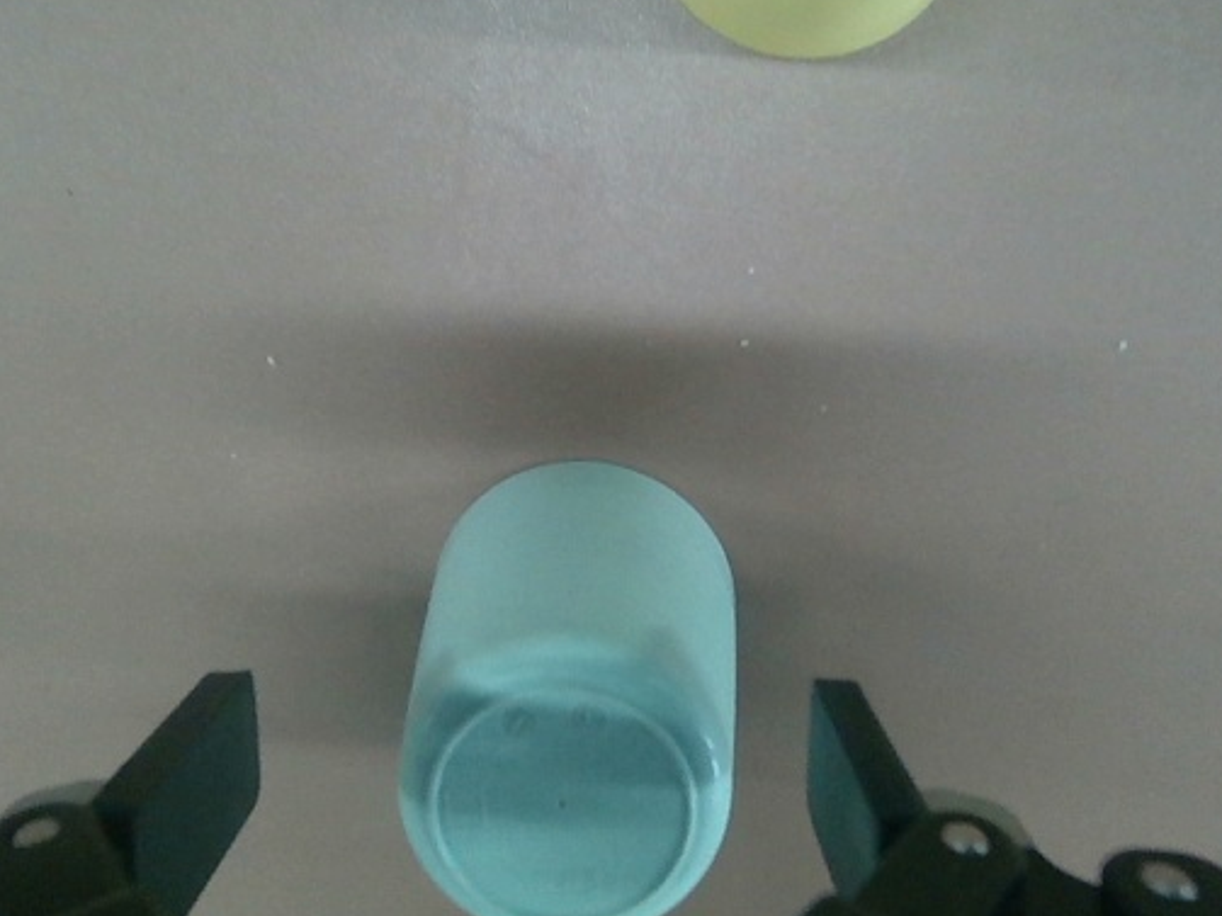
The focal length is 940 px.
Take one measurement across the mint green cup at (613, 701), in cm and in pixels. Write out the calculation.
Real span: about 5.7 cm
Edge pixels: (408, 696), (734, 705)
Apparent span = sqrt((734 - 408)^2 + (705 - 696)^2) = 326 px
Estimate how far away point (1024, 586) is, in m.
0.228
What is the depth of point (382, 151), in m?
0.220
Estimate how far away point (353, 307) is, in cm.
22.5
